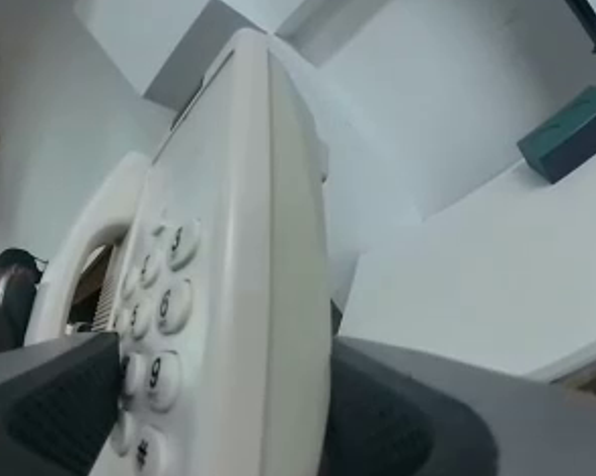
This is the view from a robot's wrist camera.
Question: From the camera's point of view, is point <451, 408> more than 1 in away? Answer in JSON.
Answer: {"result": true}

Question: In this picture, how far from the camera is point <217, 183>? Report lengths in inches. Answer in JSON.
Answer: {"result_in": 3.3}

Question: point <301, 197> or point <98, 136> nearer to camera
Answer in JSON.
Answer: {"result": "point <301, 197>"}

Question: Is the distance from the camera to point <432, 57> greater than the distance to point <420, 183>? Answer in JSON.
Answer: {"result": false}

